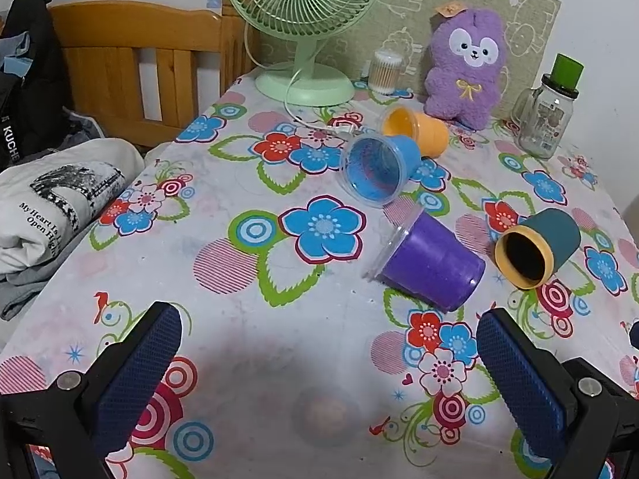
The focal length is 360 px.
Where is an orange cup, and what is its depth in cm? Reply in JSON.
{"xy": [416, 129], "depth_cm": 42.0}
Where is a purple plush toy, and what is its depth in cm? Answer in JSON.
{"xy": [465, 64], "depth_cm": 54.1}
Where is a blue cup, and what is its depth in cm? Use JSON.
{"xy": [382, 166], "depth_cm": 39.6}
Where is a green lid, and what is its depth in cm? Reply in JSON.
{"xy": [567, 73], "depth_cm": 46.7}
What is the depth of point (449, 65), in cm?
55.6
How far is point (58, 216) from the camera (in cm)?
39.5
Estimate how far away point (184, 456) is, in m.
0.172
